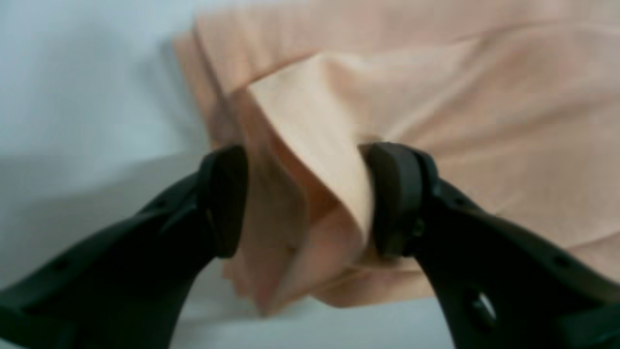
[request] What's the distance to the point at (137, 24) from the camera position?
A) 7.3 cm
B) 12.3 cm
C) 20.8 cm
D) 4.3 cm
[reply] B
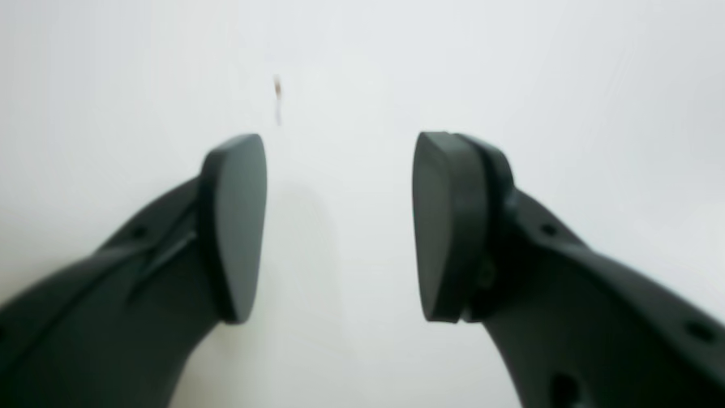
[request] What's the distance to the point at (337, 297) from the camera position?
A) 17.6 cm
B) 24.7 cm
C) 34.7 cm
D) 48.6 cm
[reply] A
